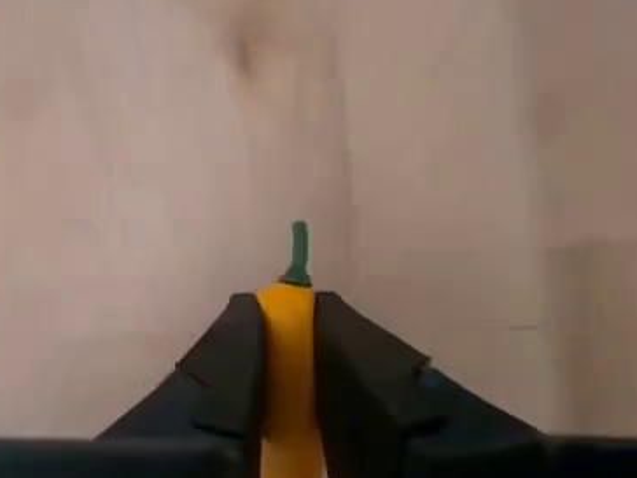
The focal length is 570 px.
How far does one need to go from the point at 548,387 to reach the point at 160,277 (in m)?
0.096

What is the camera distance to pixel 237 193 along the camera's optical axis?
14.0cm

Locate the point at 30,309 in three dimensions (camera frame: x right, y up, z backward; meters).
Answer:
(-0.071, -0.017, -0.131)

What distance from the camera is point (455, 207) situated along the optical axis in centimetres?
14.5

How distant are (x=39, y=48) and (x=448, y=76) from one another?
106 mm

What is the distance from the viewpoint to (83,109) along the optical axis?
13.8 centimetres

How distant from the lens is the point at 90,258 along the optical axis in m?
0.134

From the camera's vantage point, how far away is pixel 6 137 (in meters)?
0.135

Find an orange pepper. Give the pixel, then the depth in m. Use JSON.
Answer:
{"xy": [284, 366], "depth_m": 0.094}

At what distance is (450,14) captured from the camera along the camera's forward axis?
0.494ft

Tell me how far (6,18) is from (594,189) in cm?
15.6

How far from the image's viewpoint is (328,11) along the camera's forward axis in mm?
147

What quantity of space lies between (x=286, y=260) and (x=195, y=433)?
3.27 inches

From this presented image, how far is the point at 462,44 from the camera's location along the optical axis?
15.0 cm

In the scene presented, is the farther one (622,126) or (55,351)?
(622,126)

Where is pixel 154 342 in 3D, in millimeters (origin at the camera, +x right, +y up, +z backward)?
(-40, -25, -134)
